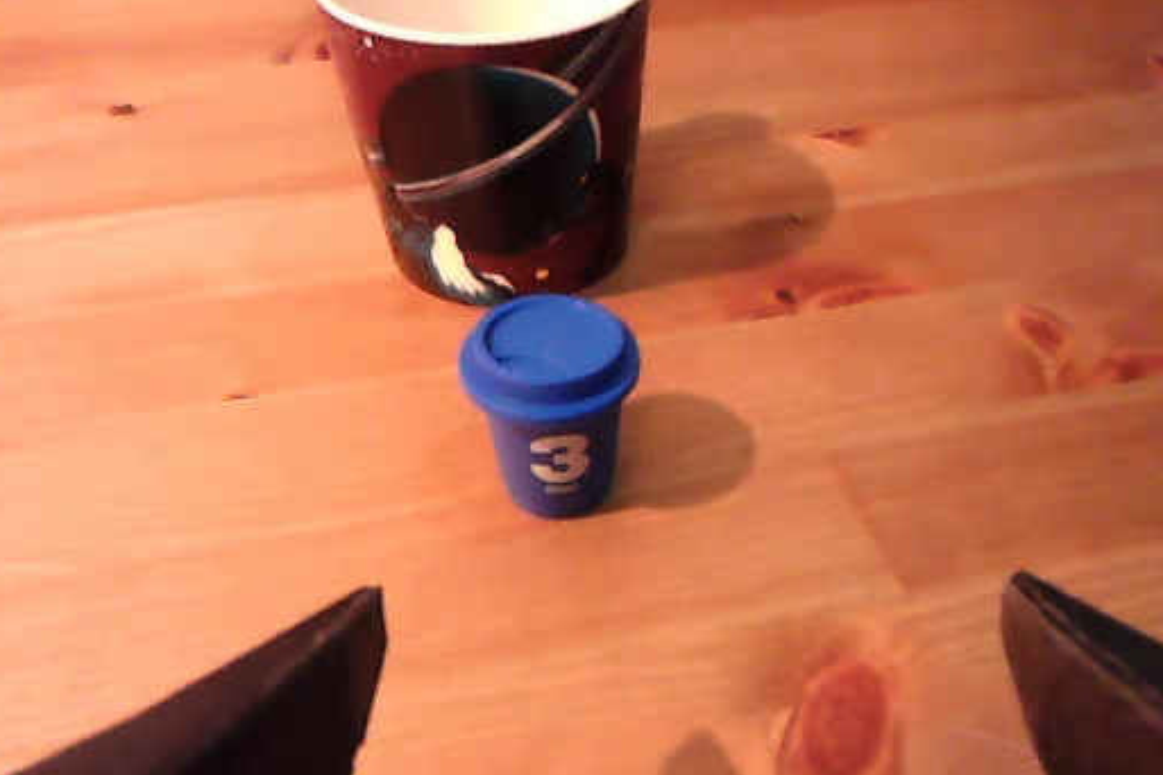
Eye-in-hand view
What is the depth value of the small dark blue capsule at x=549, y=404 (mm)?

From the viewpoint of this photo, the small dark blue capsule at x=549, y=404 is 197 mm away.

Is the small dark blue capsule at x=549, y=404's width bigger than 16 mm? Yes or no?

yes

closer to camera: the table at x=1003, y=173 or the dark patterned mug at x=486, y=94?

In the depth comparison of the table at x=1003, y=173 and the dark patterned mug at x=486, y=94, the closer one is the dark patterned mug.

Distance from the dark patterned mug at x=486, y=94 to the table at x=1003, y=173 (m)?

From the table at x=1003, y=173 to the dark patterned mug at x=486, y=94 it is 0.186 m.

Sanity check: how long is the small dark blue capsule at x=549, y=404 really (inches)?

In real life, the small dark blue capsule at x=549, y=404 is about 1.9 in long.

